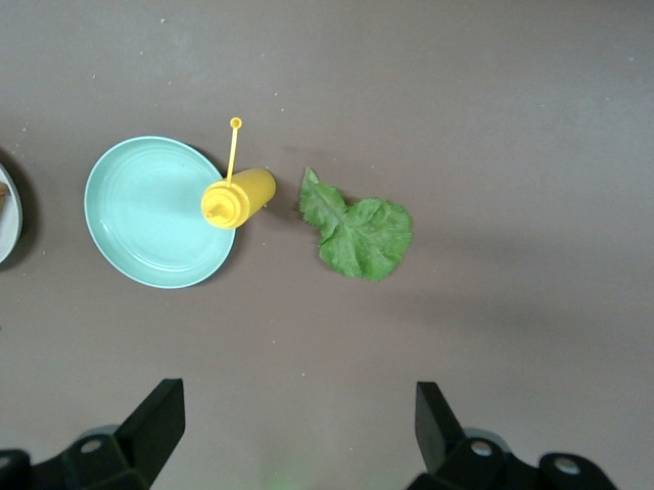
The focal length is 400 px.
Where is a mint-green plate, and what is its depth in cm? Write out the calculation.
Position in the image: (148, 227)
Edges: (139, 137), (175, 287)
Span in the image = √((175 − 139)² + (287 − 137)²) = 154 px
Physical span ≈ 19.8 cm
Depth = focal length × physical span / span in the image = 400 × 19.8 / 154 = 51.4 cm
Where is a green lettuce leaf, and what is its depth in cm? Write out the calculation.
Position in the image: (366, 235)
Edges: (302, 212), (404, 253)
Span in the image = √((404 − 302)² + (253 − 212)²) = 110 px
Physical span ≈ 14.4 cm
Depth = focal length × physical span / span in the image = 400 × 14.4 / 110 = 52.4 cm
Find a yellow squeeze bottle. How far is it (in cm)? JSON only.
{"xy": [235, 198], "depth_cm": 36.7}
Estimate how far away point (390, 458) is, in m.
0.62
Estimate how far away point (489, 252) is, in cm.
51.8
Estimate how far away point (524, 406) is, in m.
0.58
